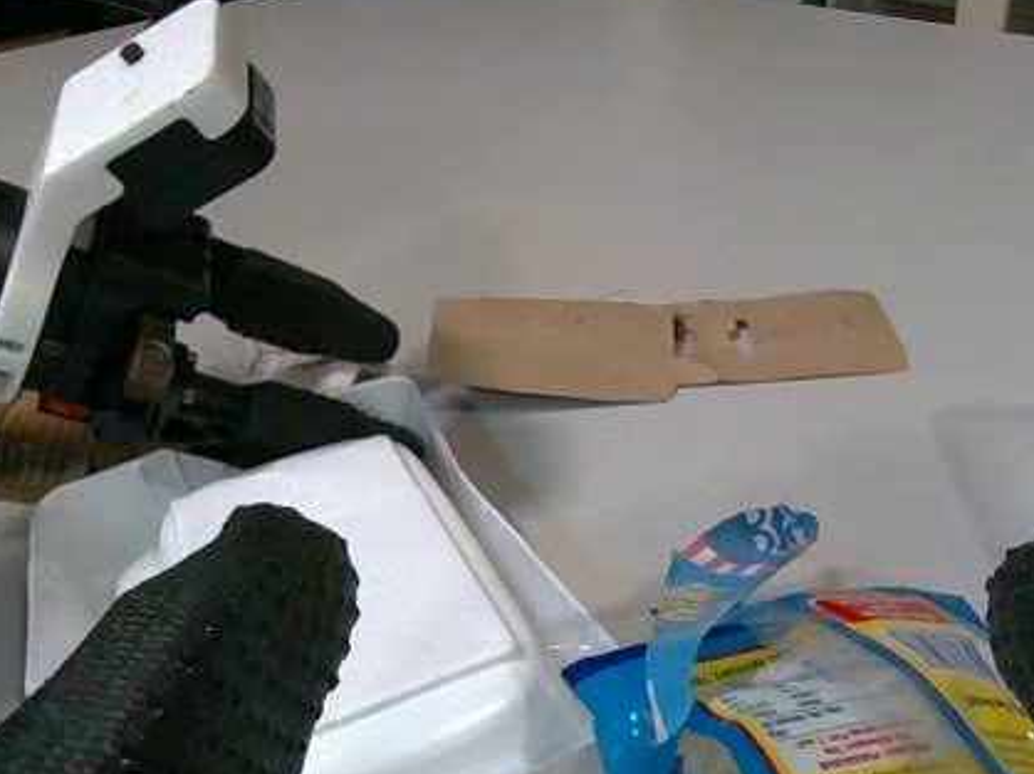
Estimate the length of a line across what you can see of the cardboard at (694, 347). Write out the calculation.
Actual size ≈ 15.5 cm
Opposite edges: (428, 351), (901, 344)
Apparent size = √((901 − 428)² + (351 − 344)²) = 473 px
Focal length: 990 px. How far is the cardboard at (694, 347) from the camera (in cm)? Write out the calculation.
Depth = focal length × actual size / apparent size = 990 × 15.5 / 473 = 32.4 cm
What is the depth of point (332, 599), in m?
0.093
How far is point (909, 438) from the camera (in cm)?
28.4
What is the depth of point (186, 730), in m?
0.067
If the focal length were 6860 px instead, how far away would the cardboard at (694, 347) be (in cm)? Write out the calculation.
Depth = focal length × actual size / apparent size = 6860 × 15.5 / 473 = 224.8 cm
